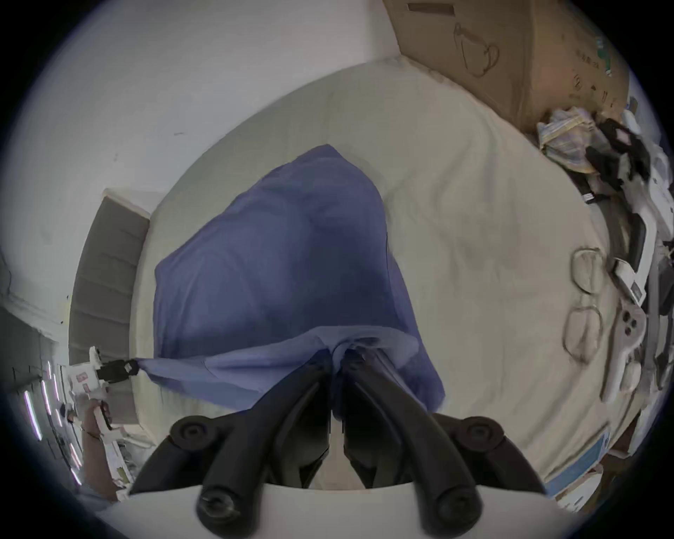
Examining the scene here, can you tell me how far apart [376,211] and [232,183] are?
373mm

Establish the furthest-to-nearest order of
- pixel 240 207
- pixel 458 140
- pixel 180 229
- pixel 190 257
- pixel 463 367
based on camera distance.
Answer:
pixel 180 229, pixel 190 257, pixel 240 207, pixel 458 140, pixel 463 367

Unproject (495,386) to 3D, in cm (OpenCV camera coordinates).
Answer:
(16.0, 11.7, 13.5)

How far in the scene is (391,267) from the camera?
0.21 m

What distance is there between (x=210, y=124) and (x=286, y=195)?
0.69 m

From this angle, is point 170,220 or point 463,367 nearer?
point 463,367

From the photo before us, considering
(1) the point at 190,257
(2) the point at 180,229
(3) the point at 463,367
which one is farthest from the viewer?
(2) the point at 180,229

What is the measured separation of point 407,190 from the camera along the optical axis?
0.23m

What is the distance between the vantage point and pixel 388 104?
30.5 centimetres

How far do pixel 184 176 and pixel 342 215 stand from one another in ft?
2.97

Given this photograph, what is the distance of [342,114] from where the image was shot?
0.34 m

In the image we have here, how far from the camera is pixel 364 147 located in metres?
0.28

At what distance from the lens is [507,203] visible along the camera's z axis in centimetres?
17.9

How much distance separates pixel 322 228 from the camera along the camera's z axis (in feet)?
0.85

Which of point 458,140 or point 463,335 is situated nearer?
point 463,335

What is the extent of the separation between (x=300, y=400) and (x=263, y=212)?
310 millimetres

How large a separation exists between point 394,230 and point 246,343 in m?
0.25

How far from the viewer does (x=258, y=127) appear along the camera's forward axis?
1.587ft

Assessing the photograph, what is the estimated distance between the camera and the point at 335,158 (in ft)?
0.94

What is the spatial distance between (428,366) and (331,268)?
155mm

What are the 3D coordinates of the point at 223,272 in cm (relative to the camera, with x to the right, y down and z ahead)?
(-20.1, 0.5, 31.8)

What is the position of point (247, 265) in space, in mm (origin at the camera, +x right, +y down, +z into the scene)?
(-141, -7, 293)

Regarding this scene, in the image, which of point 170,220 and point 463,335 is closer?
point 463,335
